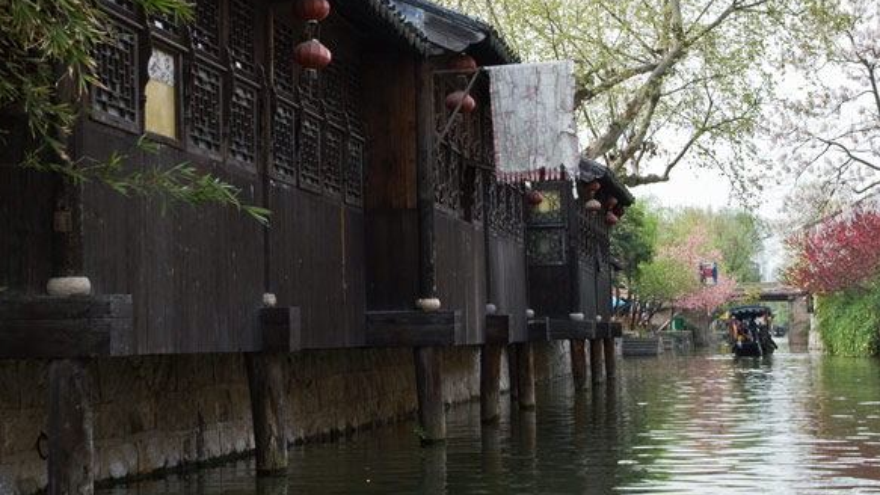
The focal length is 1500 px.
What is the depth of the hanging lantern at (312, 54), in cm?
1112.5
